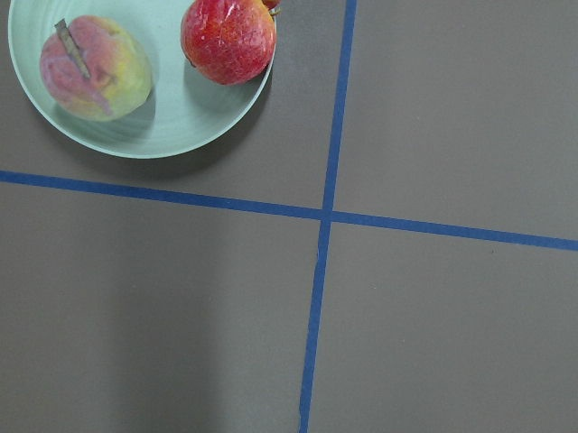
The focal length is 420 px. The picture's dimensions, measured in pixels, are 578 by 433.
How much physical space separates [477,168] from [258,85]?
0.230 m

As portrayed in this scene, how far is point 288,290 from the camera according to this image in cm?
39.4

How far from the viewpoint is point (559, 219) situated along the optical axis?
42.1 centimetres

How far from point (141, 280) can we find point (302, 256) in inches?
5.91

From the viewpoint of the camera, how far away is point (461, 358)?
407 millimetres

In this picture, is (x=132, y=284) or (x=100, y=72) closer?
(x=100, y=72)

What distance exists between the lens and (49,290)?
1.229ft

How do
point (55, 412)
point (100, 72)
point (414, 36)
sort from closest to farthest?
point (100, 72) → point (55, 412) → point (414, 36)

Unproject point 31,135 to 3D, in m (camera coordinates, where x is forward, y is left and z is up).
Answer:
(0.378, 0.235, 0.072)

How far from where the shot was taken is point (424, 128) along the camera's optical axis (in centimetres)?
41.1

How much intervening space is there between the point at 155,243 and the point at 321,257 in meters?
0.156

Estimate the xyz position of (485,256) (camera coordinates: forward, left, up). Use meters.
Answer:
(0.413, -0.195, -0.041)

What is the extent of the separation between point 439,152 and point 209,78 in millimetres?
231

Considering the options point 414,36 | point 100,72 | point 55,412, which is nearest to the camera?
point 100,72

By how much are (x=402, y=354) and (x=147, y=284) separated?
0.250m

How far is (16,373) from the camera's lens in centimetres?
37.0

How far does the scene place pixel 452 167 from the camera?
0.413 meters

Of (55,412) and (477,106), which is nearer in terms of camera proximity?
(55,412)

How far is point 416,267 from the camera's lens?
406 millimetres

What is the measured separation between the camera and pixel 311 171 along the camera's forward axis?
0.400 m

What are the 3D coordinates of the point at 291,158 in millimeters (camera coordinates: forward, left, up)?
(399, -2, 54)

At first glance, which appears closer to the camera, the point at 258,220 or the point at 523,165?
the point at 258,220

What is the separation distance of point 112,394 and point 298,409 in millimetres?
171
